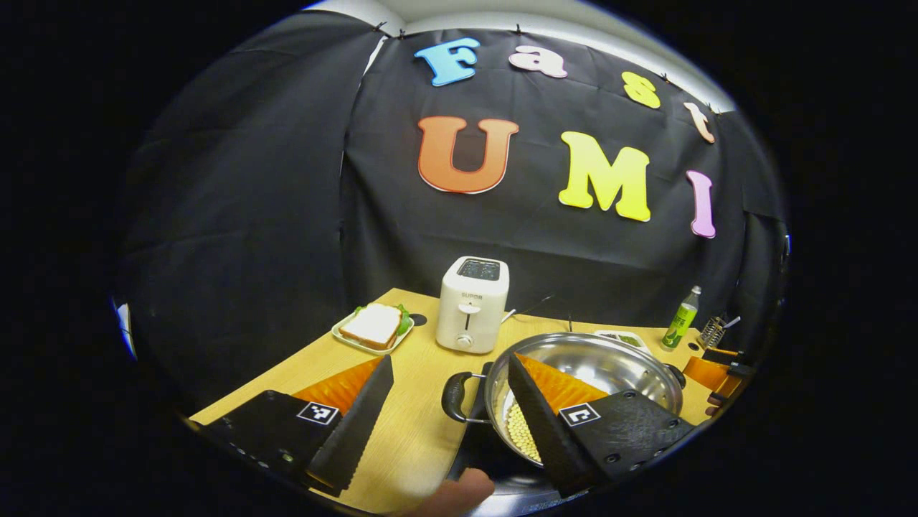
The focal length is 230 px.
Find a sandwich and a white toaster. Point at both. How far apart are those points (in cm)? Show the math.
Sandwich: pixel (381, 322), depth ≈ 40.7 cm
White toaster: pixel (476, 278), depth ≈ 41.0 cm
Gap in the image plane ≈ 20.3 cm
Depth gap = 41.0 − 40.7 = 0.3 cm
Distance = √(gap in the image plane² + depth gap²) = √(20.3² + 0.3²) = 20.3 cm
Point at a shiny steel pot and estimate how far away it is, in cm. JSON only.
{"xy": [594, 357], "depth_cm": 25.7}
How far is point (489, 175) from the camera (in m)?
0.622
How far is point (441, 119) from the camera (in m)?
0.591
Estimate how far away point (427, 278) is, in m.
0.717
